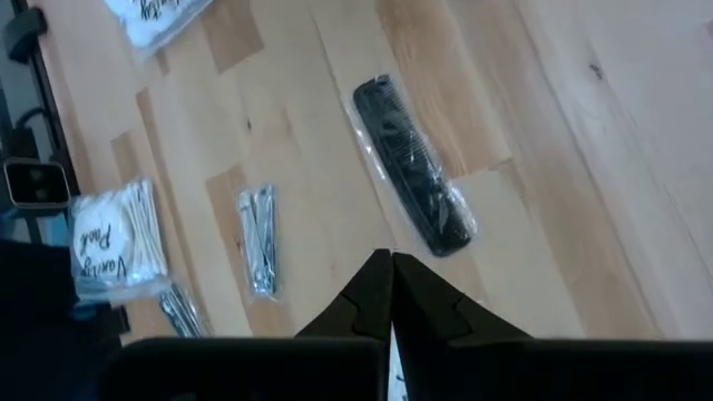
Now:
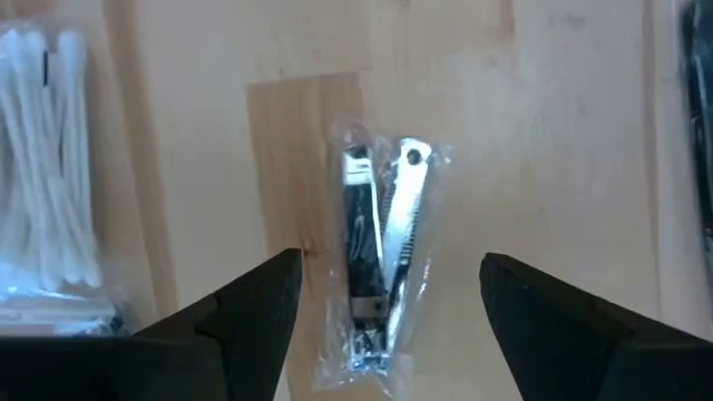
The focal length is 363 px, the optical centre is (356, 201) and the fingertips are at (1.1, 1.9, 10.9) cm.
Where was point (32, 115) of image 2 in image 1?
[137, 213]
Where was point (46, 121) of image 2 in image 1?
[141, 214]
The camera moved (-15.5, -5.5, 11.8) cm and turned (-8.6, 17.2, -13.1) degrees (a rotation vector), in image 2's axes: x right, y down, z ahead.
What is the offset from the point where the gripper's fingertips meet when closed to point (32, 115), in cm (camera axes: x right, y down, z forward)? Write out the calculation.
In image 1: (137, 213)
Lens distortion: small
Corrected for the turn = (137, 213) rotated by (8.6, -17.2, 13.1) degrees = (-46, 73)
Disparity in x = -46 - 32 = -78 px
Pixels from centre = -46 - 356 = -402 px
Depth = (focal length × move right - pixels from centre × move ahead) / disparity = (363 × (-15.5) - (-402) × 11.8) / (-78) = (-5626.5 - (-4743.6)) / (-78) = -882.9 / (-78) = 11.3 cm
Right of the camera ≈ -10.2 cm
Down from the camera ≈ -2.8 cm
Offset = (right, down, depth) - fingertips = (-10.2, -2.8, 11.3) - (1.1, 1.9, 10.9) = (-11.3, -4.7, 0.4) cm
Would the fingertips close on that exact spot? no
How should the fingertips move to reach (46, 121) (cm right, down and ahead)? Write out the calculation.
In image 1: (141, 214)
Lens distortion: small
Corrected for the turn = (141, 214) rotated by (8.6, -17.2, 13.1) degrees = (-40, 76)
Disparity in x = -40 - 46 = -86 px
Pixels from centre = -40 - 356 = -396 px
Depth = (focal length × move right - pixels from centre × move ahead) / disparity = (363 × (-15.5) - (-396) × 11.8) / (-86) = (-5626.5 - (-4672.8)) / (-86) = -953.7 / (-86) = 11.1 cm
Right of the camera = (x - centre x) × depth / focal length = (46 - 356) × 11.1 / 363 = -9.5 cm
Down from the camera = (y - centre y) × depth / focal length = (121 - 201) × 11.1 / 363 = -2.4 cm
Offset = (right, down, depth) - fingertips = (-9.5, -2.4, 11.1) - (1.1, 1.9, 10.9) = (-10.6, -4.3, 0.2) cm
Would the fingertips close on that exact spot? no
